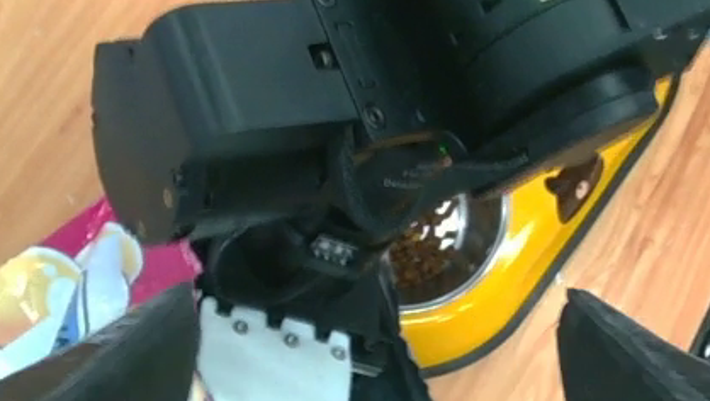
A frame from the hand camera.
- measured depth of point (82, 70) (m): 0.521
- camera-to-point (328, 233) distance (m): 0.262
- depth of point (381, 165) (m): 0.211
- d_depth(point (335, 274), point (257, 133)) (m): 0.100
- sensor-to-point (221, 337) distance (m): 0.266
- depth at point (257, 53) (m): 0.182
